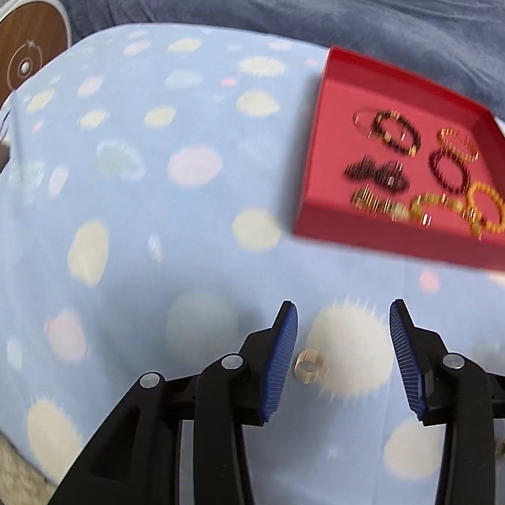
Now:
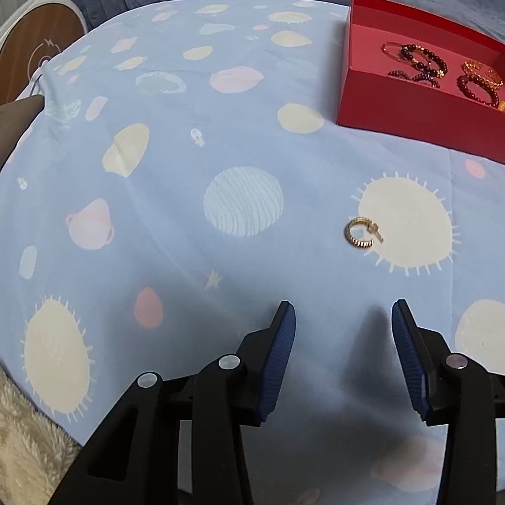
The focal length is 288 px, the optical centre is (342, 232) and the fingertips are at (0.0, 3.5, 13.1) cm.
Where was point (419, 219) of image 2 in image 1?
[363, 348]
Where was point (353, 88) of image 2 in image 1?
[309, 214]
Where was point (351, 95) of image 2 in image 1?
[307, 218]
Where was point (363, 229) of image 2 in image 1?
[309, 362]
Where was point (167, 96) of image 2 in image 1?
[125, 183]
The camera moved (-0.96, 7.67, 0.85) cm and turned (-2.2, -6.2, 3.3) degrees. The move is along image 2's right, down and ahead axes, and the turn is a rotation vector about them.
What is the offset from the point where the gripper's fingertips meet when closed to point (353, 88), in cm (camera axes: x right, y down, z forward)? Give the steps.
Match in image 1: (309, 214)
Lens distortion: too large to triangulate
Depth ≈ 17.1 cm
Right of the camera ≈ 0.8 cm
Down from the camera ≈ -9.3 cm
From the fingertips = (right, down, depth) - fingertips = (0.8, -9.3, 17.1) - (0.0, 3.5, 13.1) = (0.8, -12.8, 4.0) cm
Would closing now pinch that exact spot? no
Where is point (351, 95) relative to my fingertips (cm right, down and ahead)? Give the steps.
Match in image 1: (307, 218)
Lens distortion: too large to triangulate
Depth ≈ 17.6 cm
Right of the camera ≈ 0.6 cm
Down from the camera ≈ -9.1 cm
From the fingertips = (right, down, depth) - fingertips = (0.6, -9.1, 17.6) - (0.0, 3.5, 13.1) = (0.6, -12.6, 4.5) cm
Would closing now pinch that exact spot? no
